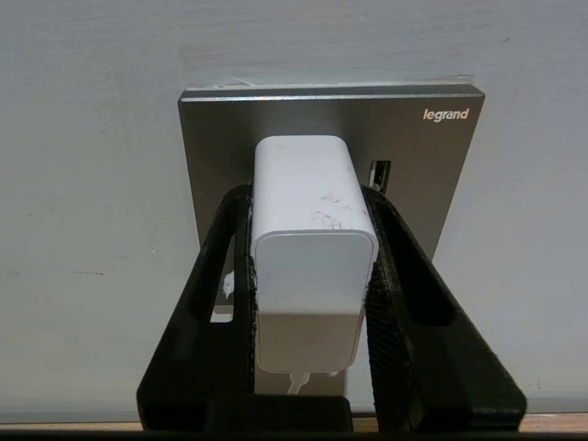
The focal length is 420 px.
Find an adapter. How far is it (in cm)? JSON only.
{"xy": [309, 250], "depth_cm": 9.8}
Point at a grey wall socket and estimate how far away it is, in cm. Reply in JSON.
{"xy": [434, 153], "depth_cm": 13.7}
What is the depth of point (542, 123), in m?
0.145
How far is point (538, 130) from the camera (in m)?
0.146
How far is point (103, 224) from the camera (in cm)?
16.6
